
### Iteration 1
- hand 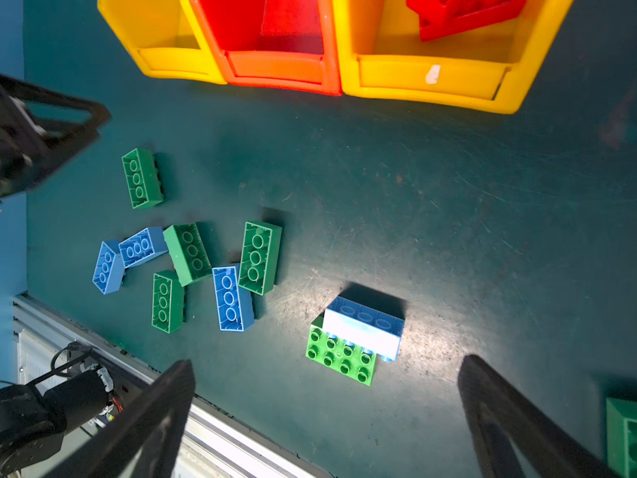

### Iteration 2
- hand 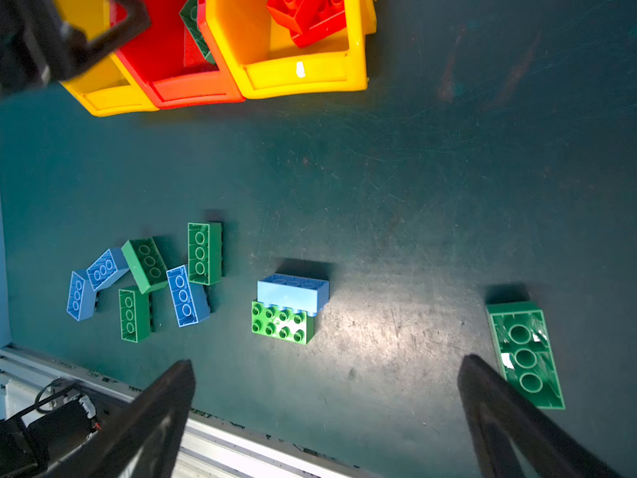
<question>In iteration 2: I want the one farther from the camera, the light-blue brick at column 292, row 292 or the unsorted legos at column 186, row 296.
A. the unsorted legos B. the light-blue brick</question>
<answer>A.</answer>
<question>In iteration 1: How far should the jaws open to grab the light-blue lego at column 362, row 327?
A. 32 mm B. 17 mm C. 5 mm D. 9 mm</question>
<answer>A.</answer>
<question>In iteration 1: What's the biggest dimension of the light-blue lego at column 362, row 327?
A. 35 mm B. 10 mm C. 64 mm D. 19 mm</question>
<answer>C.</answer>
